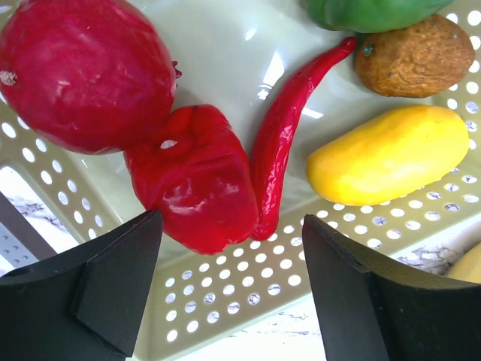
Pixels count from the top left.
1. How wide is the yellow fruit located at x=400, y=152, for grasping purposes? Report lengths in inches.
~2.2 in
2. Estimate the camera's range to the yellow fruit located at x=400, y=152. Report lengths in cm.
~19.1 cm
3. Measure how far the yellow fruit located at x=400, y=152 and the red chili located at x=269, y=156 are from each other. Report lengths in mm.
~85 mm
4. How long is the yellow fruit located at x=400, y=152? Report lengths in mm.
~111 mm
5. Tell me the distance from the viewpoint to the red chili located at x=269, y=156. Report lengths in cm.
~19.9 cm
